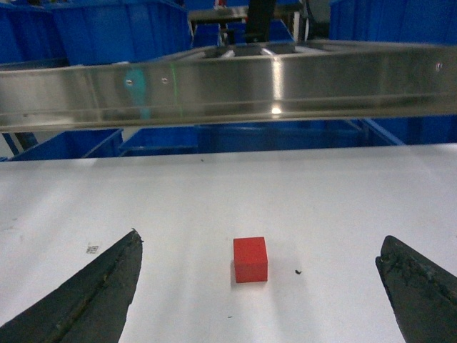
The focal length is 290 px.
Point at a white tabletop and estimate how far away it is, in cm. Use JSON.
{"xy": [215, 192], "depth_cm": 45.7}
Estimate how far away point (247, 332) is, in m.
0.273
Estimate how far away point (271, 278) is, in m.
0.320
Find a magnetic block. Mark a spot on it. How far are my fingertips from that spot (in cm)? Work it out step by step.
Where the fingertips would meet: at (260, 243), depth ~ 10.1 cm
Magnetic block: at (250, 259), depth ~ 30.0 cm
Forward = object depth - fingertip depth = 30.0 - 10.1 = 19.9 cm
Right of the fingertips ~ 0.7 cm
Down from the fingertips ~ 6.2 cm
Total distance = sqrt(forward**2 + right**2 + down**2) = sqrt(19.9**2 + 0.7**2 + 6.2**2) = 20.9 cm
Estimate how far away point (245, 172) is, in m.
0.500
